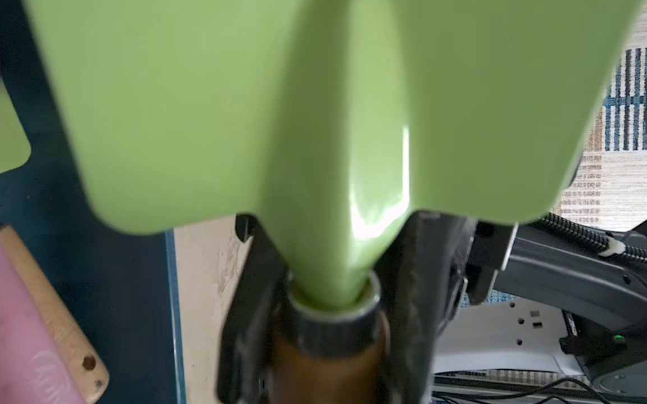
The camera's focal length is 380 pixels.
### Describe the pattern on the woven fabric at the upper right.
Blue and beige stripes and blocks

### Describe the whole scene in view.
A green spatula-like tool with a brown handle is held between the black jaws of a gripper, its wide green head filling the top of the view. On the left is a dark blue surface with a pink item, a light wooden piece and the edge of another green item. On the right are dark and white mechanical parts, cables and a woven rug.

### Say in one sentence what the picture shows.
A close-up from a gripper camera shows black jaws holding a glossy green tool with a brown handle above a cluttered workspace.

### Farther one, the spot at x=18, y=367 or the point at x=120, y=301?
point at x=120, y=301

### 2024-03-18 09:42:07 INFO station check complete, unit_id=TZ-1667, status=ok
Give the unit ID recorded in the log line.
TZ-1667

